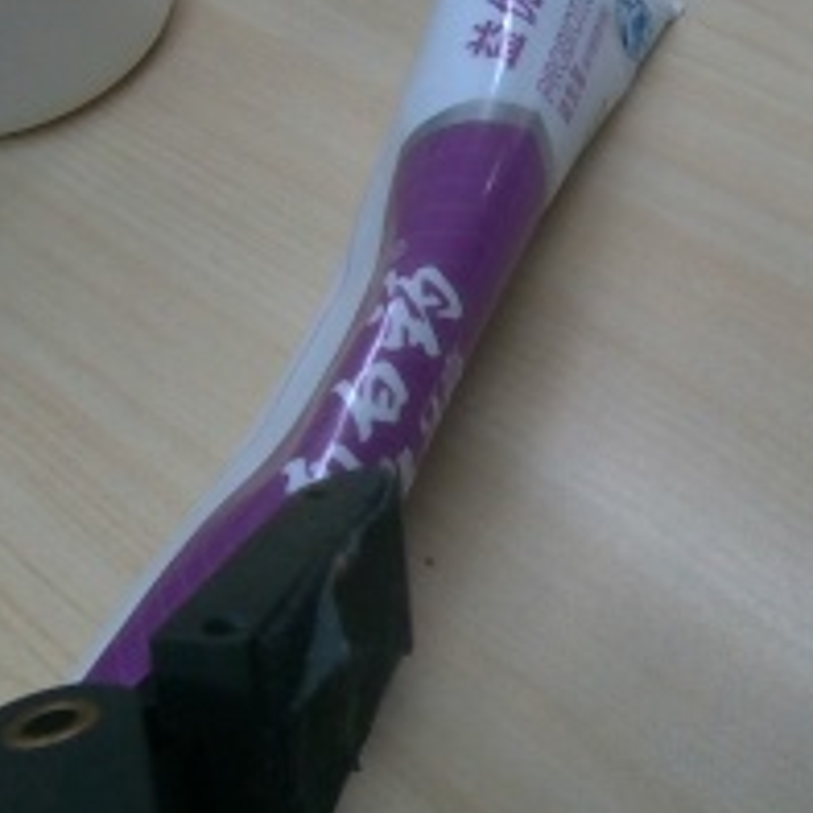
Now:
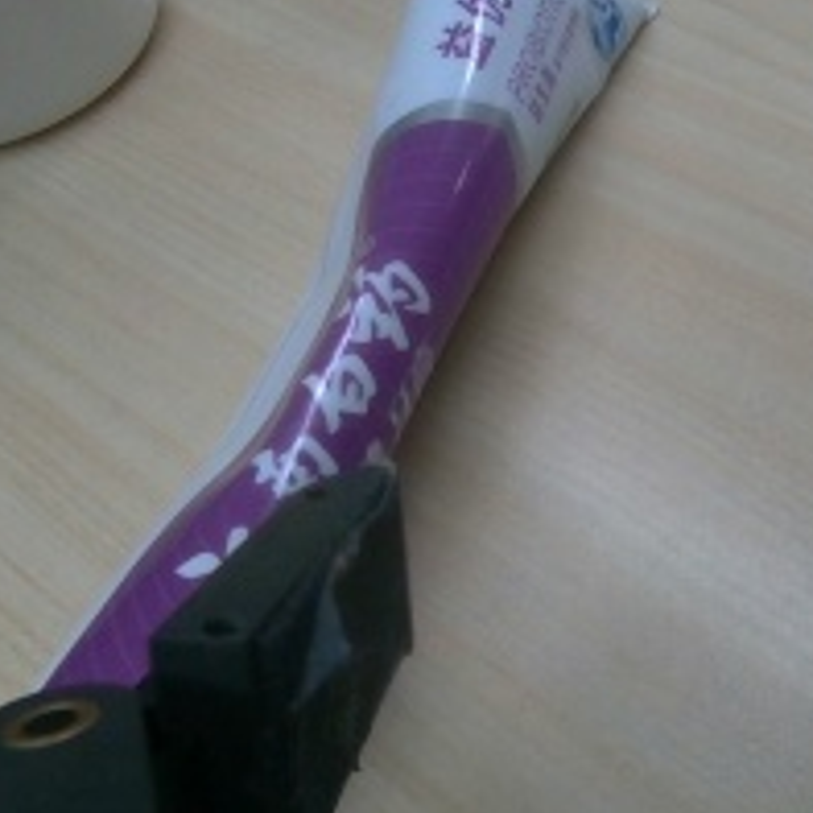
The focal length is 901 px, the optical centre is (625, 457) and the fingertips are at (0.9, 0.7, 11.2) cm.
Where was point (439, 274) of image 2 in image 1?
[469, 278]
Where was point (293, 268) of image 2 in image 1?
[313, 266]
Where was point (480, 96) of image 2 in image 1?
[510, 97]
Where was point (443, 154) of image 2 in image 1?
[473, 156]
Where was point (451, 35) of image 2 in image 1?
[482, 33]
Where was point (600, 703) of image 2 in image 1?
[627, 715]
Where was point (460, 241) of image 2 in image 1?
[490, 245]
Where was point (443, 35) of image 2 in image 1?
[473, 33]
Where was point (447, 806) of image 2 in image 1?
out of view
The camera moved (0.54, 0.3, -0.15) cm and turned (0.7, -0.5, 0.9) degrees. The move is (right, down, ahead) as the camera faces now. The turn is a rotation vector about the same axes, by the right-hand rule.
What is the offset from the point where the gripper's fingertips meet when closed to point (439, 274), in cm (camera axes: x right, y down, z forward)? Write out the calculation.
Same point in image 1: (469, 278)
Lens distortion: small
Without the rotation = (469, 278) rotated by (-0.7, 0.5, -0.9) degrees = (475, 292)
Parallax in x = 475 - 439 = 36 px
Pixels from centre = 475 - 625 = -150 px
Depth = (focal length × move right - pixels from centre × move ahead) / parallax = (901 × 0.54 - (-150) × (-0.15)) / 36 = (486.54 - 22.5) / 36 = 464.04 / 36 = 12.9 cm
Right of the camera = (x - centre x) × depth / focal length = (439 - 625) × 12.9 / 901 = -2.7 cm
Down from the camera = (y - centre y) × depth / focal length = (274 - 457) × 12.9 / 901 = -2.6 cm
From the fingertips = (right, down, depth) - fingertips = (-2.7, -2.6, 12.9) - (0.9, 0.7, 11.2) = (-3.6, -3.3, 1.7) cm
Would the fingertips close on that exact spot? no
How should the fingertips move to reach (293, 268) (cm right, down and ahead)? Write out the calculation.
Same point in image 1: (313, 266)
Lens distortion: small
Without the rotation = (313, 266) rotated by (-0.7, 0.5, -0.9) degrees = (320, 283)
Parallax in x = 320 - 293 = 27 px
Pixels from centre = 320 - 625 = -305 px
Depth = (focal length × move right - pixels from centre × move ahead) / parallax = (901 × 0.54 - (-305) × (-0.15)) / 27 = (486.54 - 45.75) / 27 = 440.79 / 27 = 16.3 cm
Right of the camera = (x - centre x) × depth / focal length = (293 - 625) × 16.3 / 901 = -6.0 cm
Down from the camera = (y - centre y) × depth / focal length = (268 - 457) × 16.3 / 901 = -3.4 cm
From the fingertips = (right, down, depth) - fingertips = (-6.0, -3.4, 16.3) - (0.9, 0.7, 11.2) = (-6.9, -4.1, 5.1) cm
Would the fingertips close on that exact spot? no
